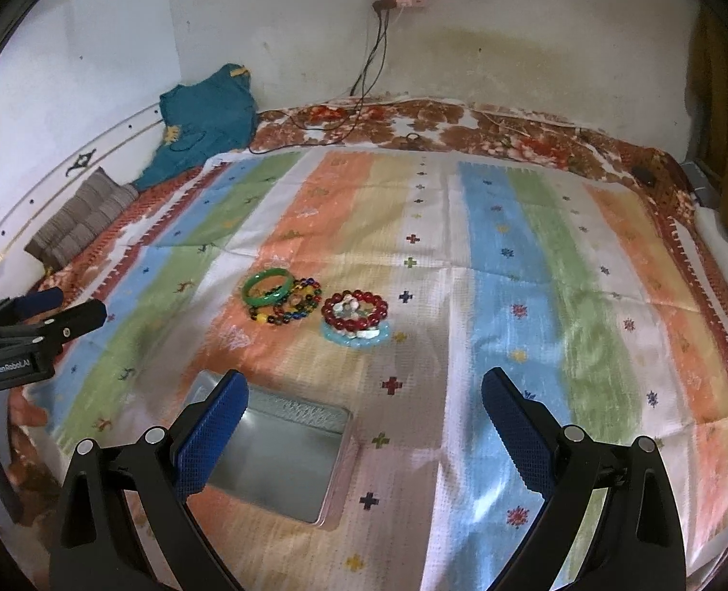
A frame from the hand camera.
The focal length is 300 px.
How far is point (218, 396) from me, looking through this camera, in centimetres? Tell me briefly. From where the picture was taken, point (218, 396) is about 8.5 centimetres away.
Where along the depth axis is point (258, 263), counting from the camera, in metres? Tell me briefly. The camera sees point (258, 263) at a depth of 0.418 metres.
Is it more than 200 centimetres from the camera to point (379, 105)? nope
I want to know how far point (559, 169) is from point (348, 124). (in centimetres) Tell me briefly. Point (559, 169) and point (348, 124) are 62.5 centimetres apart.
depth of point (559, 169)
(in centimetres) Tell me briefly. From the viewpoint of this photo, point (559, 169) is 60.4 centimetres away.
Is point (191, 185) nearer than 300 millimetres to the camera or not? nope
